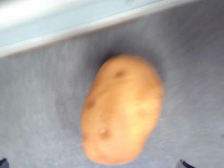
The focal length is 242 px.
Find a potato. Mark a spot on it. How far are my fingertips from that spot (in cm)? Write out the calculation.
Where the fingertips would meet: pixel (96, 165), depth ≈ 13.4 cm
Potato: pixel (123, 109), depth ≈ 19.1 cm
Ahead = object depth − fingertip depth = 19.1 − 13.4 = 5.7 cm
Right of the fingertips ≈ 2.1 cm
Down from the fingertips ≈ -3.3 cm
Distance = √(ahead² + right² + down²) = √(5.7² + 2.1² + (-3.3)²) = 6.9 cm
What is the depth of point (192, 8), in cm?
21.5
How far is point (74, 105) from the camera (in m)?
0.246
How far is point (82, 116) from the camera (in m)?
0.206
